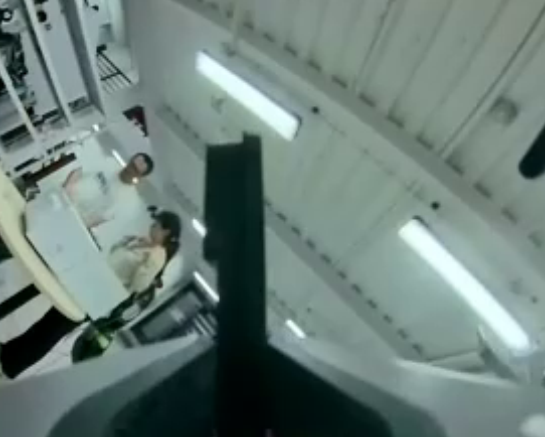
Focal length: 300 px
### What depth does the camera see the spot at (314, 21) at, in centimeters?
Close to 179.2cm.

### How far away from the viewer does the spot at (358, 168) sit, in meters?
Around 2.308m.

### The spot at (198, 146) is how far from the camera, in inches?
Estimated at 150.5in.

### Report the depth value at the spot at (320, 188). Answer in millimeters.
Close to 2758mm.

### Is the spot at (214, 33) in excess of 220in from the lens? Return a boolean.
False

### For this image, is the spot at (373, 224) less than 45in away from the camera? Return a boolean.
False

